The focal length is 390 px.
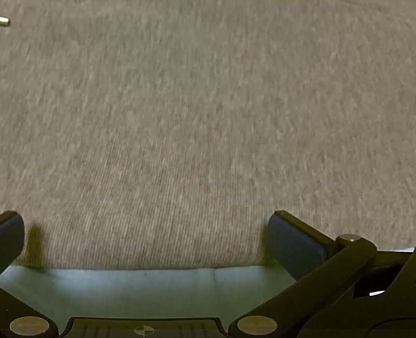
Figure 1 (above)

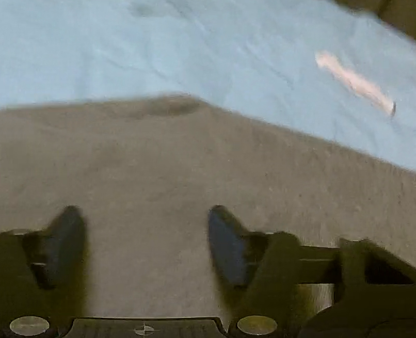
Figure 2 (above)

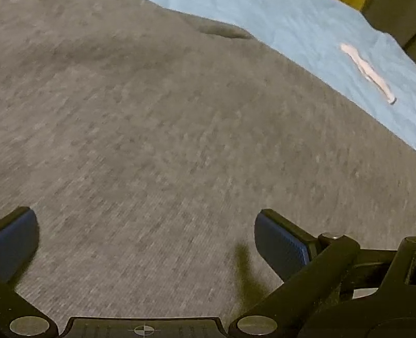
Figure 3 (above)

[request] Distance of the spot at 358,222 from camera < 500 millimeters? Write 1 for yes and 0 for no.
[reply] 1
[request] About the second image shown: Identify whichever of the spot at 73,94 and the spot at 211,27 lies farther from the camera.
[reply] the spot at 211,27
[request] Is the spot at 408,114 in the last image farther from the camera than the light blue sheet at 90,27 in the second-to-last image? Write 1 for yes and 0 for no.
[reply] 1
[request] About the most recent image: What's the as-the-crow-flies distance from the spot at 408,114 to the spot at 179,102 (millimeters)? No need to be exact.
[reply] 308 millimeters
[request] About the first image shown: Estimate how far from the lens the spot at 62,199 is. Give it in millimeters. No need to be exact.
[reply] 164 millimeters
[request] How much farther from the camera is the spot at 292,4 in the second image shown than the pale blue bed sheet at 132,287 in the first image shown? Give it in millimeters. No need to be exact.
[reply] 281 millimeters
